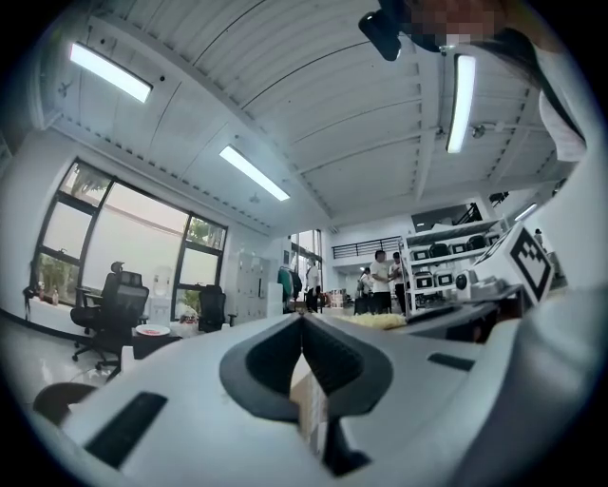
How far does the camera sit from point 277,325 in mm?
87

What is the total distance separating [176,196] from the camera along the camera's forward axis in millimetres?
2063

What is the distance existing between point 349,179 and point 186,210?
3186 millimetres

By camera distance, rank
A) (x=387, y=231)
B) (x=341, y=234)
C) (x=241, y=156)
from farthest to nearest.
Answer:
(x=341, y=234) → (x=387, y=231) → (x=241, y=156)

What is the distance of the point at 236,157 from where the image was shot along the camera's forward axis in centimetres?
138.8

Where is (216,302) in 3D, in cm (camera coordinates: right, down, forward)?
(-155.6, 110.8, 228.2)

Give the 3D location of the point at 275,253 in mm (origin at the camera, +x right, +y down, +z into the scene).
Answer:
(-775, 327, 4166)

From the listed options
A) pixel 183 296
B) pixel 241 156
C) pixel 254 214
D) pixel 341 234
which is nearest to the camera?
pixel 241 156

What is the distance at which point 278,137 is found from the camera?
60.42 inches

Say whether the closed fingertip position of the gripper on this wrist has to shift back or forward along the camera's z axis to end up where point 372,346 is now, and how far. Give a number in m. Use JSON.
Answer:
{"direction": "back", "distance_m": 0.058}

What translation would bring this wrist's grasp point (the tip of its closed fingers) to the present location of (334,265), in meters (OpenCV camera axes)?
(1.167, 0.770, 4.795)

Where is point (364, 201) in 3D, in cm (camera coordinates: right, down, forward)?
(133.3, -87.4, 282.6)

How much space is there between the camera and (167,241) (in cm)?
206.8

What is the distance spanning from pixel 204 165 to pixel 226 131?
2.494 feet

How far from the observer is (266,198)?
2776mm

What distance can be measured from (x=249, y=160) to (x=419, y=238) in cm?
256.8

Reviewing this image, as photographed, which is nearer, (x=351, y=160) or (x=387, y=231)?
(x=351, y=160)

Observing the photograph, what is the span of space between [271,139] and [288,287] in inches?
131.06

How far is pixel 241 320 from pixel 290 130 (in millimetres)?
3105

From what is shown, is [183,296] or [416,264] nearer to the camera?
[416,264]

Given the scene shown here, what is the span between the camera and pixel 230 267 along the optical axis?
2753 mm

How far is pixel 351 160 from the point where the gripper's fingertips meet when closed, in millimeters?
2285

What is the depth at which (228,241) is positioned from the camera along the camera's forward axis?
3.062m

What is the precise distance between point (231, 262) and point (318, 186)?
2278 millimetres

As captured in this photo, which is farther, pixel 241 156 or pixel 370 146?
pixel 370 146

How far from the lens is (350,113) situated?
1225mm

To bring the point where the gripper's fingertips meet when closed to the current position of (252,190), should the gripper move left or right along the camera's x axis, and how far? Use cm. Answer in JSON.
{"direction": "left", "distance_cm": 93.1}
